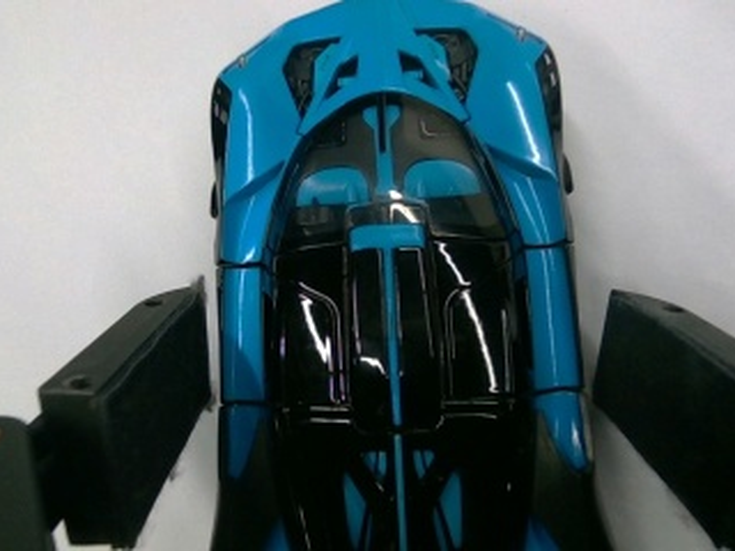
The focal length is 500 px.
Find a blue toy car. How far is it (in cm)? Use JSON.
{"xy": [403, 444], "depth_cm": 6.9}
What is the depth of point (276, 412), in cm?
7.3
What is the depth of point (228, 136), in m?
0.094
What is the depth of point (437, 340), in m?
0.070
